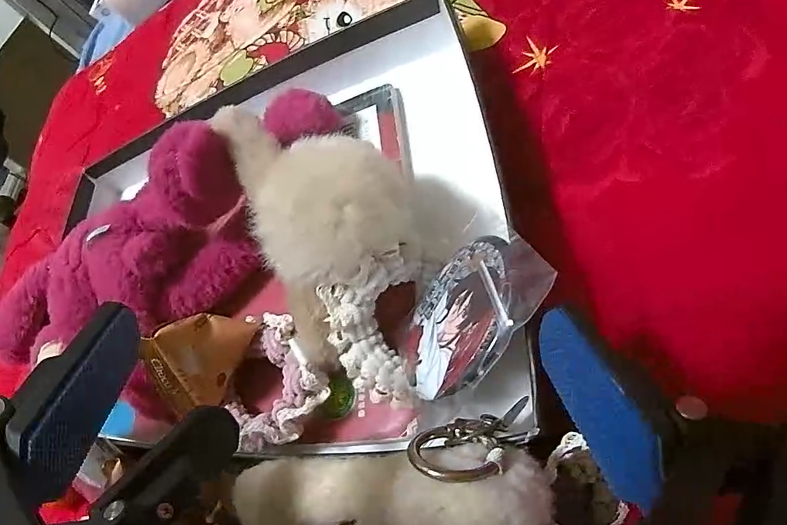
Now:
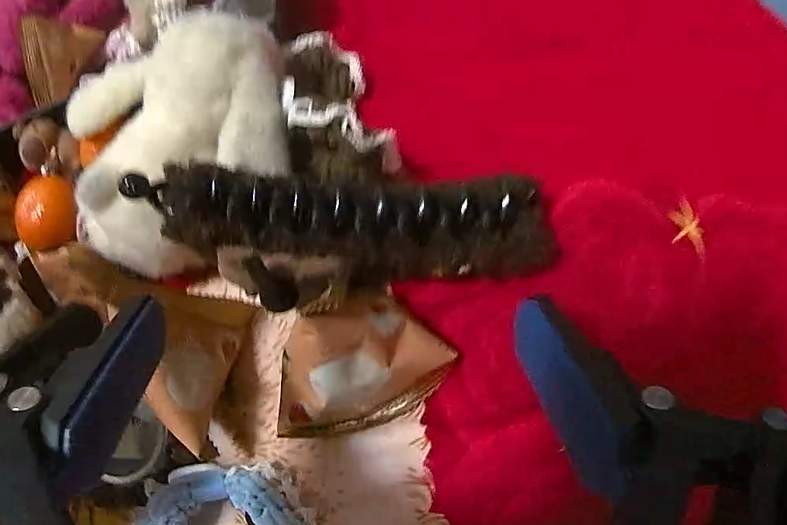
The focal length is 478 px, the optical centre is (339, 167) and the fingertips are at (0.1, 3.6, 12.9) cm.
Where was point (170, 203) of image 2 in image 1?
out of view
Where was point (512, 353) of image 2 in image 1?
out of view
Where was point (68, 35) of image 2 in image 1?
[204, 342]
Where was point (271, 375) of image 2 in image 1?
out of view
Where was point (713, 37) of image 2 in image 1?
out of view
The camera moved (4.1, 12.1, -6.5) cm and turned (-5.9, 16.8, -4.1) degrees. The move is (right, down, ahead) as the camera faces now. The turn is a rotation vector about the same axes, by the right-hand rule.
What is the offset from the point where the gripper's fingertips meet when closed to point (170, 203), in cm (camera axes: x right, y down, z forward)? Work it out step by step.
Same point in image 1: out of view, so can't triangulate
Estimated depth ≈ 13.6 cm
Right of the camera ≈ -5.0 cm
Down from the camera ≈ 1.1 cm
From the fingertips = (right, down, depth) − fingertips = (-5.0, 1.1, 13.6) − (0.1, 3.6, 12.9) = (-5.1, -2.5, 0.7) cm
Would the fingertips close on that exact spot? no
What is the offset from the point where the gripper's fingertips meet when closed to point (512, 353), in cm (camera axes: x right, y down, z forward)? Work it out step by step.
Same point in image 1: out of view, so can't triangulate
Estimated depth ≈ 13.0 cm
Right of the camera ≈ 5.2 cm
Down from the camera ≈ 5.6 cm
From the fingertips = (right, down, depth) − fingertips = (5.2, 5.6, 13.0) − (0.1, 3.6, 12.9) = (5.1, 2.0, 0.1) cm
Would the fingertips close on that exact spot? no
